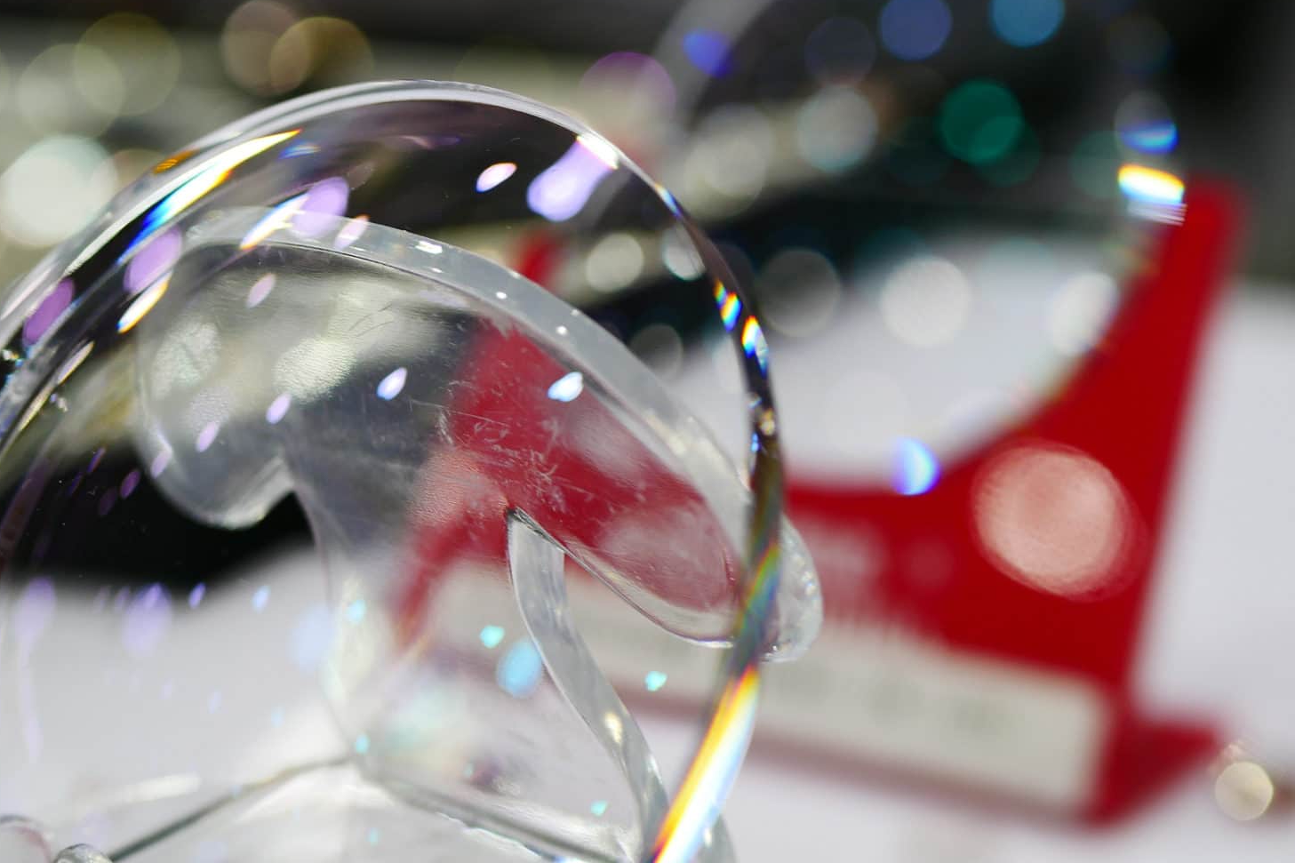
Prompt: Depth estimate for the red stand at [905, 578], please.
A: 17.7 cm
B: 37.5 cm
C: 25.8 cm
D: 54.6 cm
Response: C

Prompt: Grasp planning: width of the red stand at [905, 578]?
A: 4.7 cm
B: 8.3 cm
C: 2.7 cm
Response: B

